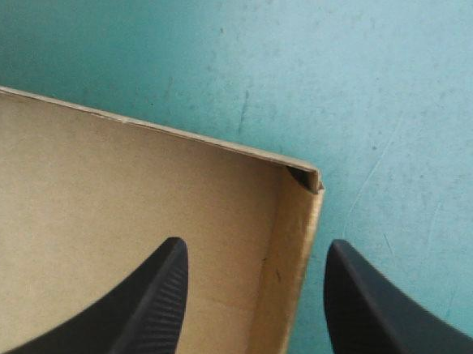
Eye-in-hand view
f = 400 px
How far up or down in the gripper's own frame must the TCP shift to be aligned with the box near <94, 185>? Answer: Down 24mm.
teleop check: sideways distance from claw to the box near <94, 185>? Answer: Left 95mm.
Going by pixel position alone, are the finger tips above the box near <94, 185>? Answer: No.
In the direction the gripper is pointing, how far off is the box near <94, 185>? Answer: 116mm.
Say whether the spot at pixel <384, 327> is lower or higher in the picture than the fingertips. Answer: Lower.
